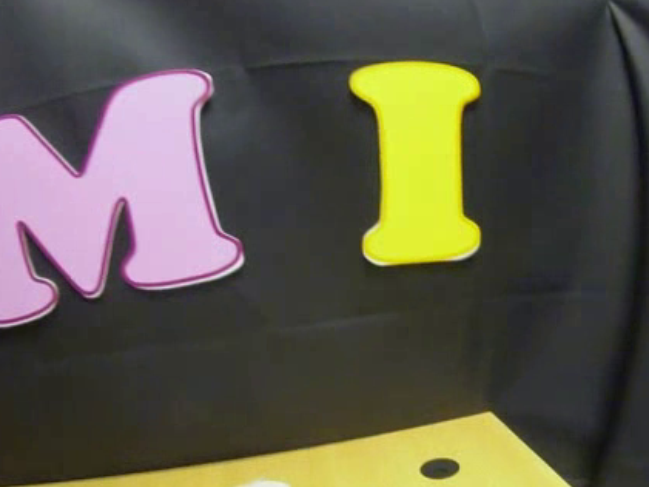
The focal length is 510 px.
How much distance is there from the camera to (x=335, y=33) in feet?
2.145

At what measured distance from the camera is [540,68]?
70.7 cm

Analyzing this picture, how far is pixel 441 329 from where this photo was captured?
2.317 ft

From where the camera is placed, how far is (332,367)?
26.81 inches

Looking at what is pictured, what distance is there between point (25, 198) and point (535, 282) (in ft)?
2.438

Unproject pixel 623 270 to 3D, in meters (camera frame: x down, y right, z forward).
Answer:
(0.017, 0.460, 0.669)

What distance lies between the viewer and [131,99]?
23.50 inches

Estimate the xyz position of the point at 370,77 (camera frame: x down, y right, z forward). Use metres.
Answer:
(-0.270, 0.063, 0.662)

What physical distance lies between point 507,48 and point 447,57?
0.112 meters

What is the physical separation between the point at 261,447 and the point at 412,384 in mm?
258

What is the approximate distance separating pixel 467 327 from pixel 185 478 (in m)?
0.508

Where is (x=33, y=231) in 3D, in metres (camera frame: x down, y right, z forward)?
(-0.041, -0.373, 0.568)

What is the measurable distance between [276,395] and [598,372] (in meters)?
0.512

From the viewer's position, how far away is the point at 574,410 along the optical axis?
2.268ft

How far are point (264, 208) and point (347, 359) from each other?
0.268 metres

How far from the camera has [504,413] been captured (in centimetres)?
74.5

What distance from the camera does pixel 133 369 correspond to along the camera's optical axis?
0.623 metres

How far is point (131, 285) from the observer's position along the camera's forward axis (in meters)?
0.609
